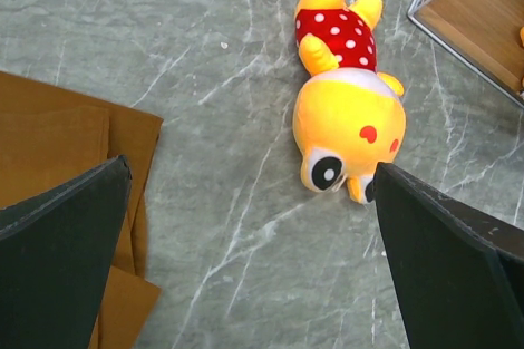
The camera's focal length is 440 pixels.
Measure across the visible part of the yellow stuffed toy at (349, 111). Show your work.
Physical size: about 18.3 cm
Opposite edges: (348, 189), (352, 4)
Apparent size = sqrt((352 - 348)^2 + (189 - 4)^2) = 185 px
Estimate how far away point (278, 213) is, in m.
0.399
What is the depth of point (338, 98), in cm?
35.6
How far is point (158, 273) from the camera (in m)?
0.351
